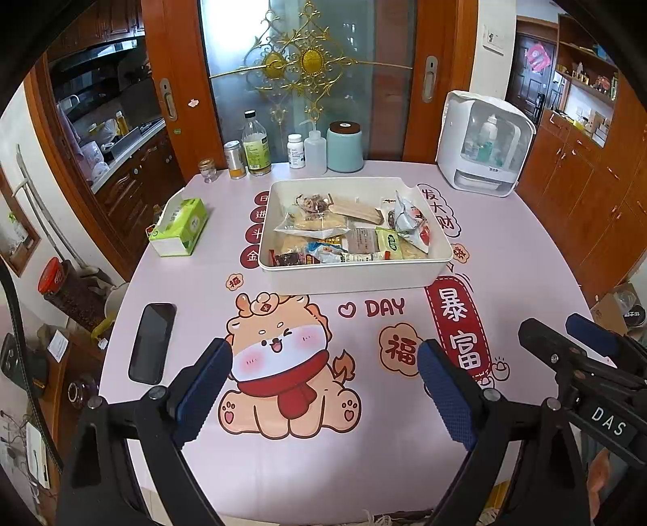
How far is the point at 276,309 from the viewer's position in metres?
0.408

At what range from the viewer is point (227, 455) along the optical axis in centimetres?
26.1

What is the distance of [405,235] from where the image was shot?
0.432 m

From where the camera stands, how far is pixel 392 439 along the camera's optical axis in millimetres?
276

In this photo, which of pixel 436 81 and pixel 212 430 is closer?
pixel 212 430

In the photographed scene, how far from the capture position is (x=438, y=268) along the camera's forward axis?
1.225 ft

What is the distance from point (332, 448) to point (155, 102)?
2.465 metres

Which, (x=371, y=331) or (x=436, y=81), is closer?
(x=371, y=331)

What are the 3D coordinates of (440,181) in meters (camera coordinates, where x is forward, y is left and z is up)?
(0.656, -0.361, 0.279)

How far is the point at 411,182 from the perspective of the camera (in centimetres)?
64.6

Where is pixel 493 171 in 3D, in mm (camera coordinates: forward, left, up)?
(536, -485, 289)

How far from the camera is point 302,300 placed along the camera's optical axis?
0.419 meters

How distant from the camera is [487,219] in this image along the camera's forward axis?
550 millimetres

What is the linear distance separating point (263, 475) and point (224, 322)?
25.5 cm

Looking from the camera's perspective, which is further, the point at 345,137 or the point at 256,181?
the point at 256,181

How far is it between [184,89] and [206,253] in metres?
0.533

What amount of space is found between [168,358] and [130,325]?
13.2 cm

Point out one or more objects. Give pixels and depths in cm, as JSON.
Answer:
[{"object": "table", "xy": [505, 259], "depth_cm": 46.6}]
